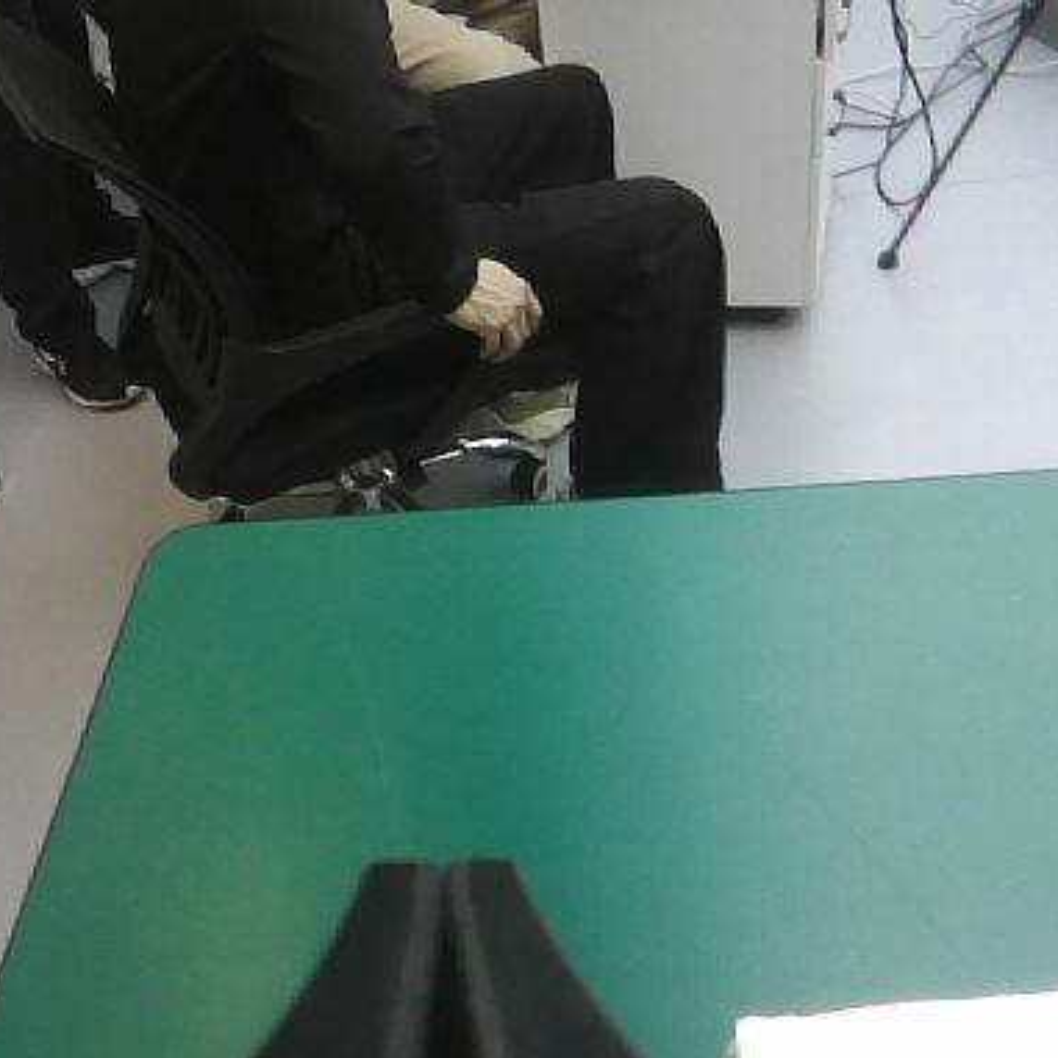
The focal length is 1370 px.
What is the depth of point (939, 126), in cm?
265.5
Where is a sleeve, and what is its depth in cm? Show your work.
Pixel: (329, 48)
Endpoints: (330, 165), (428, 108)
Size in the image = √((428 - 330)² + (165 - 108)²) = 113 px
Physical size ≈ 10.7 cm
Distance from the camera = focal length · physical size / size in the image = 1370 · 10.7 / 113 = 129.7 cm
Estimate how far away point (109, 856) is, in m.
0.676
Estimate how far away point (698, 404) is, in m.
1.665
